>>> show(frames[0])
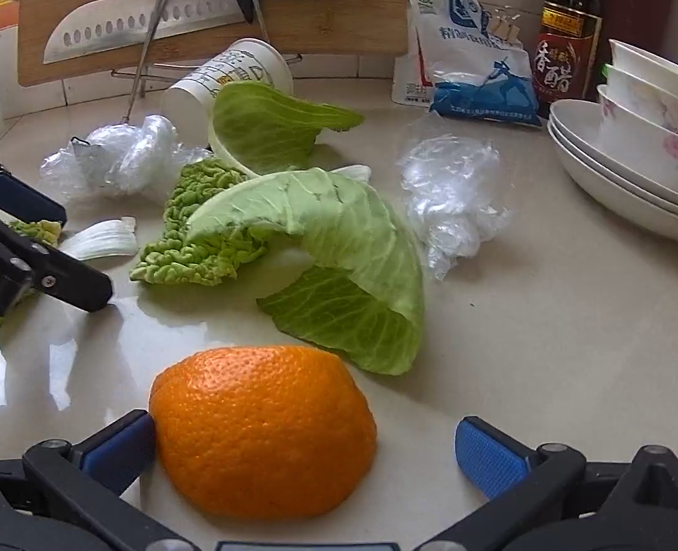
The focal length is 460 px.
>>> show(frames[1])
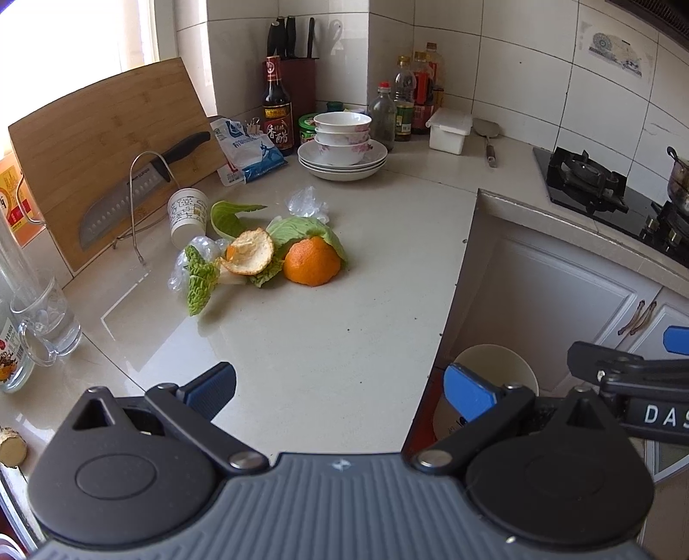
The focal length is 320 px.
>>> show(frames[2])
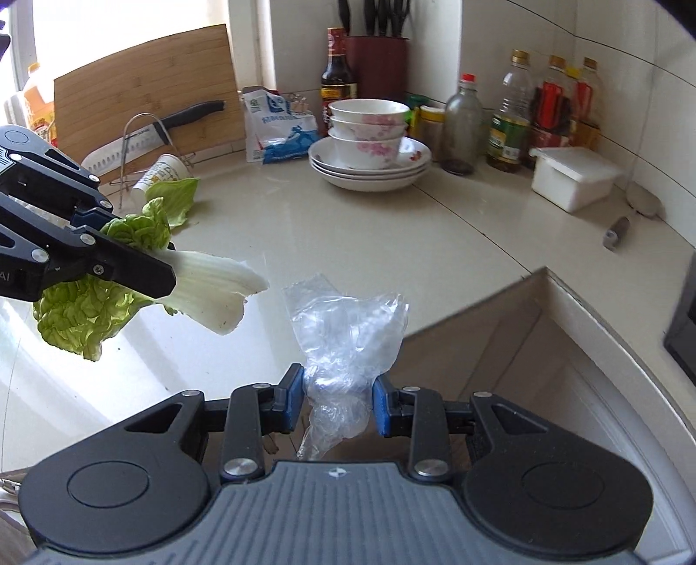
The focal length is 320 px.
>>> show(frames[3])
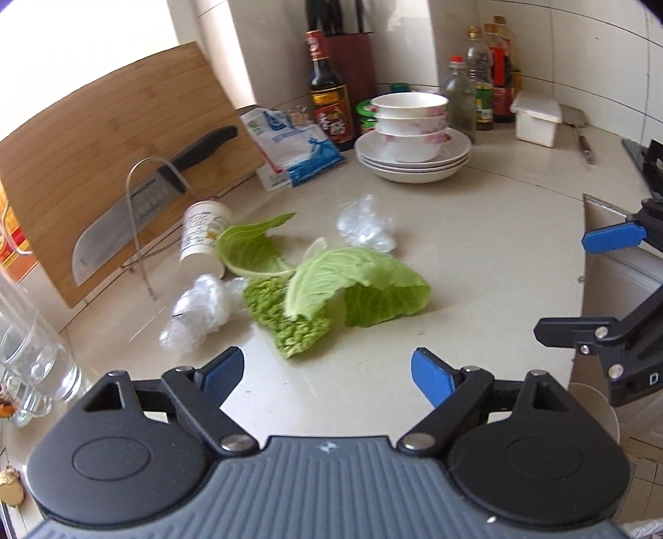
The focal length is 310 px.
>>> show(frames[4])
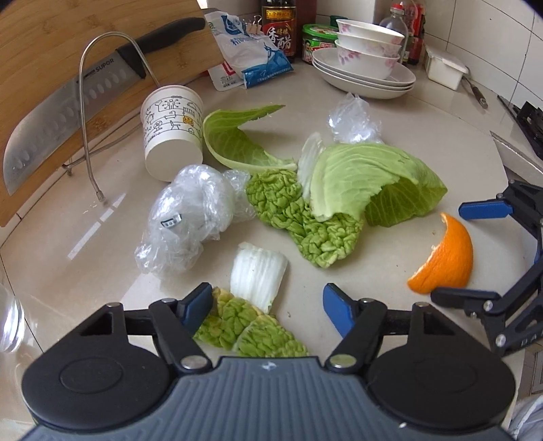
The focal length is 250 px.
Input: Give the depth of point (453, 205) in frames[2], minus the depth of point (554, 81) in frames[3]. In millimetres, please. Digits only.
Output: -165
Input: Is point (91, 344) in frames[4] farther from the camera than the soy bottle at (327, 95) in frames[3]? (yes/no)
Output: no
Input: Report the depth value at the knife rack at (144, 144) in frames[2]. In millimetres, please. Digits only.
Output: 436
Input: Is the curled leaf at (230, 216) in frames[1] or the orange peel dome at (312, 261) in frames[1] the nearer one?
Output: orange peel dome
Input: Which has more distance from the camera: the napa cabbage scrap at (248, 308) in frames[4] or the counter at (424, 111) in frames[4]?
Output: counter
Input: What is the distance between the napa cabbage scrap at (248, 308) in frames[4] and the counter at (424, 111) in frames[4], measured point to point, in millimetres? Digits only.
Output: 416
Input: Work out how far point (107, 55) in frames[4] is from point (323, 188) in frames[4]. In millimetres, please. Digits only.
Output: 253
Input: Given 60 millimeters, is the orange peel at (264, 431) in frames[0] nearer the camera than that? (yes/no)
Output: no
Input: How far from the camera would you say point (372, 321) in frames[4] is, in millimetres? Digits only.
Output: 81
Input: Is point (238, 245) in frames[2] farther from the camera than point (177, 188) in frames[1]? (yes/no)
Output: no
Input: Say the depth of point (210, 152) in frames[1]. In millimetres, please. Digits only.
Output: 526
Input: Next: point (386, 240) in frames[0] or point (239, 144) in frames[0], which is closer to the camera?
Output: point (386, 240) in frames[0]
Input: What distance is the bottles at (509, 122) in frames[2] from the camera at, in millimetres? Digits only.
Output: 455
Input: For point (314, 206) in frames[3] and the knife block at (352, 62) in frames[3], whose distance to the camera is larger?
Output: knife block at (352, 62) in frames[3]
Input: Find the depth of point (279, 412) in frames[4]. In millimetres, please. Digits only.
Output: 43
